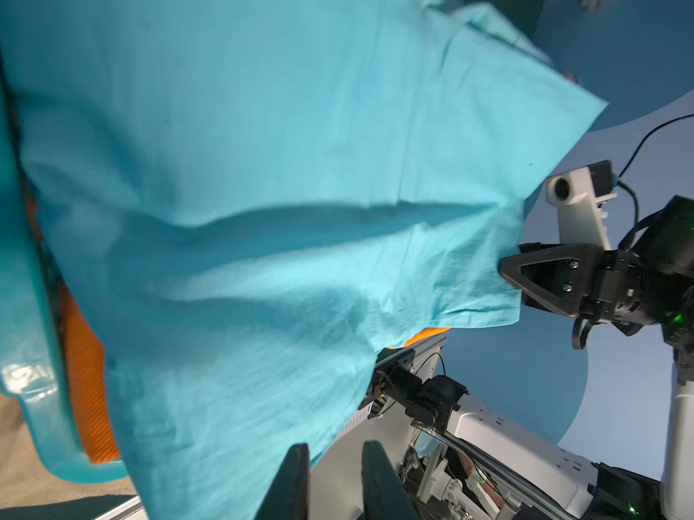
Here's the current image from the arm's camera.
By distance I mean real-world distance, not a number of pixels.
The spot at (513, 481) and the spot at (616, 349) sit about 38.3 centimeters from each other.
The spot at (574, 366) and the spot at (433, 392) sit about 38.1 centimeters from each other.
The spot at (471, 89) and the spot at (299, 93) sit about 10.4 centimeters from each other.
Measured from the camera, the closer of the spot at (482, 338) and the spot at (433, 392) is the spot at (433, 392).
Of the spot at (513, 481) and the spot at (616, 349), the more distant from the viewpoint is the spot at (616, 349).
